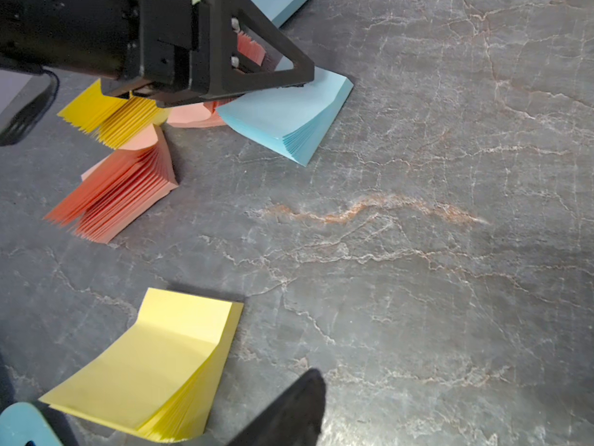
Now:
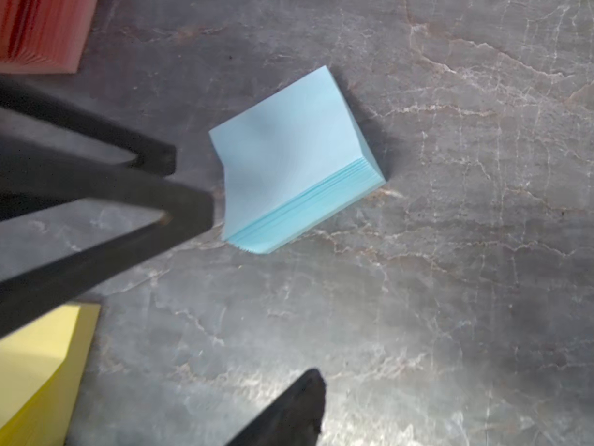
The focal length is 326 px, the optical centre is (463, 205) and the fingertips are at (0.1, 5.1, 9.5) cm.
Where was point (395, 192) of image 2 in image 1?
[482, 220]
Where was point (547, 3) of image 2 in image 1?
out of view
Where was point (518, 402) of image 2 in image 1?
out of view
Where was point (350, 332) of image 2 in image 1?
[441, 341]
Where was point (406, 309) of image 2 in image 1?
[491, 323]
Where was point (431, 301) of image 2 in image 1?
[514, 318]
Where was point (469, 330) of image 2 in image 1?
[550, 348]
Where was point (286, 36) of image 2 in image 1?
[394, 94]
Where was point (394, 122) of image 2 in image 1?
[481, 160]
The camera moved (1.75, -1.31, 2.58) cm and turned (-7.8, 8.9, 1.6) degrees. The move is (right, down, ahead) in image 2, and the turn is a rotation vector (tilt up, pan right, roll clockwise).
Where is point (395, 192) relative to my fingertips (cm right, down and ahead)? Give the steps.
Match in image 1: (482, 220)
Lens distortion: small
Corrected for the turn = (482, 220) rotated by (7.8, -8.9, -1.6) degrees = (431, 176)
Disparity in x = 431 - 395 = 36 px
Pixels from centre = 431 - 463 = -32 px
Depth = (focal length * move right - pixels from centre * move ahead) / disparity = (326 * 1.75 - (-32) * 2.58) / 36 = (570.5 - (-82.56)) / 36 = 653.06 / 36 = 18.1 cm
Right of the camera = (x - centre x) * depth / focal length = (395 - 463) * 18.1 / 326 = -3.8 cm
Down from the camera = (y - centre y) * depth / focal length = (192 - 205) * 18.1 / 326 = -0.7 cm
Offset = (right, down, depth) - fingertips = (-3.8, -0.7, 18.1) - (0.1, 5.1, 9.5) = (-3.9, -5.8, 8.6) cm
Would closing now pinch that exact spot? no
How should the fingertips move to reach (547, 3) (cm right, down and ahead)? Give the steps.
Match in image 1: out of view, so can't triangulate
Depth ≈ 20.4 cm
Right of the camera ≈ 5.3 cm
Down from the camera ≈ -11.8 cm
Offset = (right, down, depth) - fingertips = (5.3, -11.8, 20.4) - (0.1, 5.1, 9.5) = (5.2, -16.9, 10.9) cm
Would closing now pinch that exact spot? no
